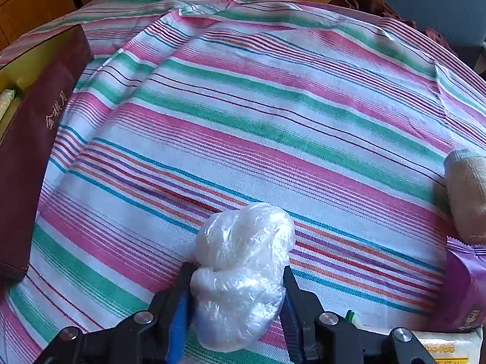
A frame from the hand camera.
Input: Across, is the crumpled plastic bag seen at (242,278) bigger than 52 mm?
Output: No.
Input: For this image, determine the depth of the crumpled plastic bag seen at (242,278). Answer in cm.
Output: 9.1
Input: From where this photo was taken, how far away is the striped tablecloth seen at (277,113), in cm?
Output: 17.5
